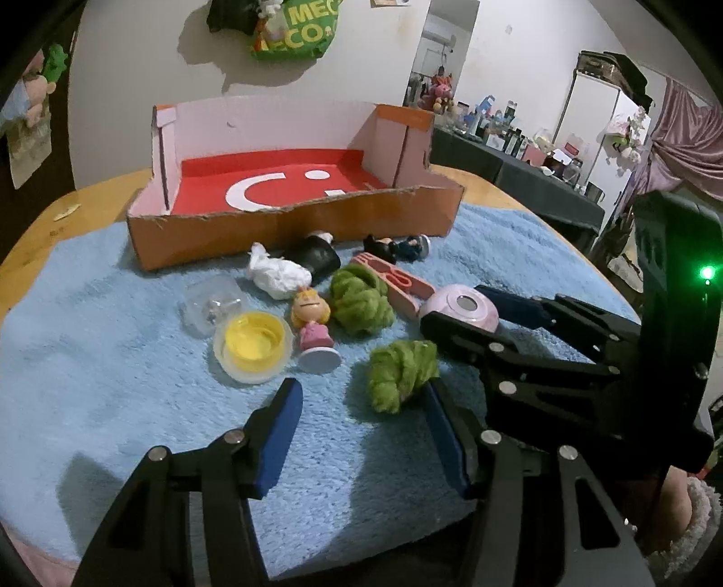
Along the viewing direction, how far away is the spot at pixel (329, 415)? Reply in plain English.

It's roughly 12.1 cm from the lens.

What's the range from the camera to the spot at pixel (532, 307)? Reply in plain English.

15.5 cm, roughly.

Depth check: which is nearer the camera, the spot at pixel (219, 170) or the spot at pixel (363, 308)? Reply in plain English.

The spot at pixel (363, 308) is in front.

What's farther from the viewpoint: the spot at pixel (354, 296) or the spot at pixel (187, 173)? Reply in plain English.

The more distant is the spot at pixel (187, 173).

